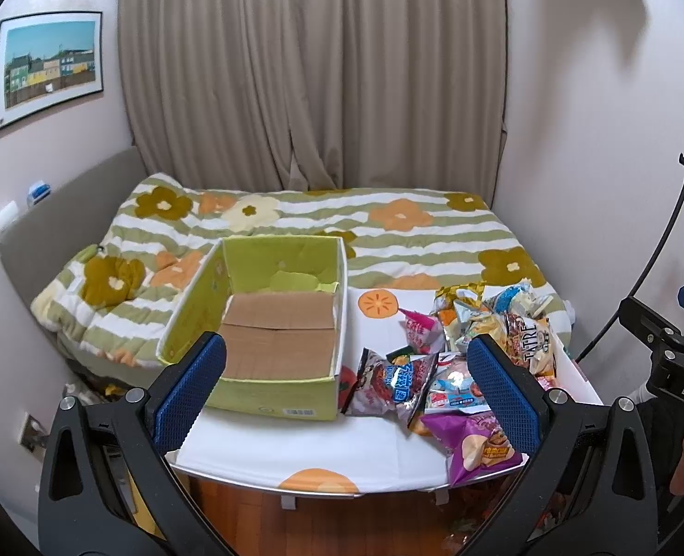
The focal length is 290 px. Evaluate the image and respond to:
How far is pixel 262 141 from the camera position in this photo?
1348 mm

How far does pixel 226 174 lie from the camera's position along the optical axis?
4.944 feet

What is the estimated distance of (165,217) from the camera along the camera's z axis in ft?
3.580

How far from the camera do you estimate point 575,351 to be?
0.773 m

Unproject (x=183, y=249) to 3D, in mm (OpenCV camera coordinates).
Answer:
(-651, -109, 1043)

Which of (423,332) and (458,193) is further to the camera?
(458,193)

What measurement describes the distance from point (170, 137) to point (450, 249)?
1569 millimetres

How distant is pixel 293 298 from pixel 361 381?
0.243 m

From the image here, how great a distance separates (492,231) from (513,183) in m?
0.373

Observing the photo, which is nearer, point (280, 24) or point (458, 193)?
point (280, 24)

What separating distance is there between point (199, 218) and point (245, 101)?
0.667m

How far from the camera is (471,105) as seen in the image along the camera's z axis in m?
1.179

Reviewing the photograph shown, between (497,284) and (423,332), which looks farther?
(497,284)

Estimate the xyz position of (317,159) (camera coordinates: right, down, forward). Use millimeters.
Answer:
(-129, -604, 1367)

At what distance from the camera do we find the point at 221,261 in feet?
1.779

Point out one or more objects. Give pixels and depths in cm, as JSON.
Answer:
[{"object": "dark red bag", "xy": [390, 383], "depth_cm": 36.3}, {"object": "small white table", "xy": [265, 448], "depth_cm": 34.0}, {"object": "empty green cardboard box", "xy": [274, 341], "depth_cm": 48.3}, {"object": "TATRE bag", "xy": [529, 346], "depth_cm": 37.3}, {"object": "flowered green-striped quilt", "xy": [395, 235], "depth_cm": 111.3}, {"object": "purple chip bag", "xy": [473, 443], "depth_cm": 27.0}]

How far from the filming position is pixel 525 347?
0.371 meters

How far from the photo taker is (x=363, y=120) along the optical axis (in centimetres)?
129.5
